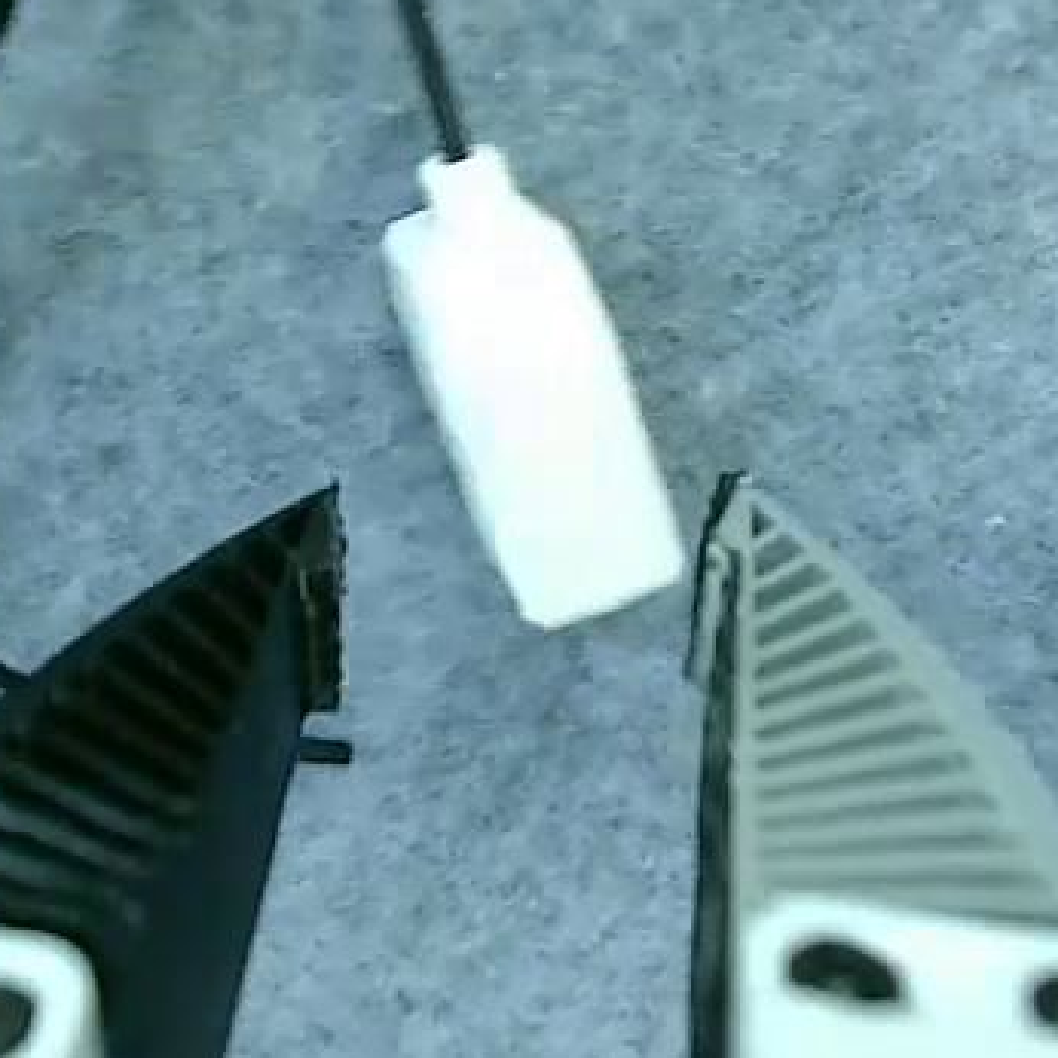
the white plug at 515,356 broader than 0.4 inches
yes

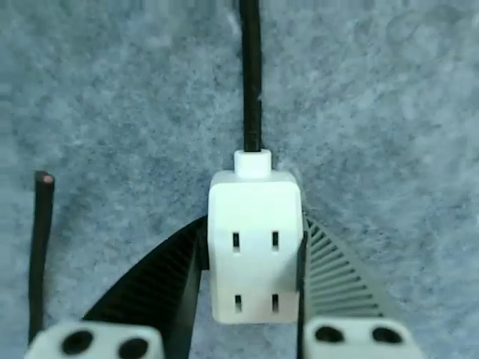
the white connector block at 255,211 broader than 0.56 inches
yes

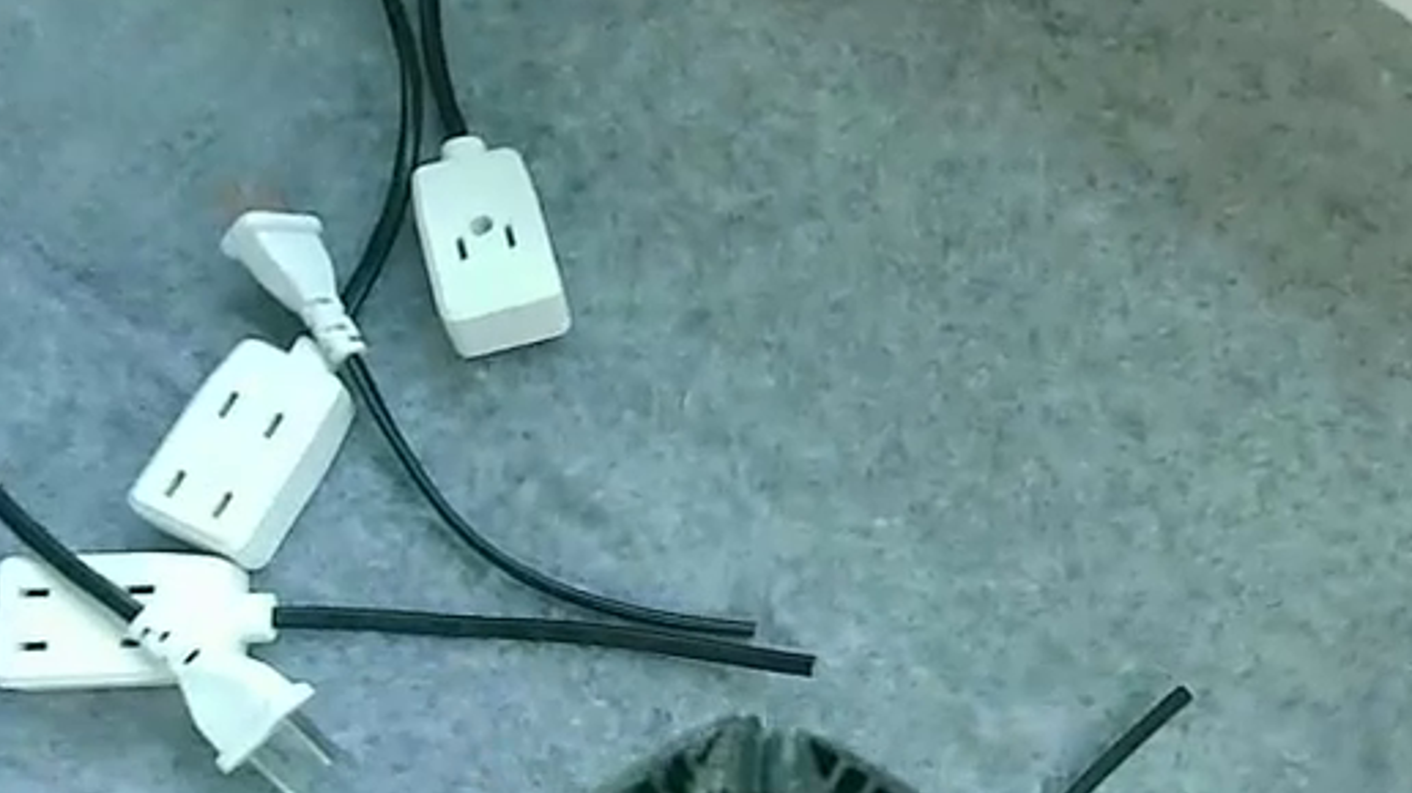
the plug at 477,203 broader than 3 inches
no

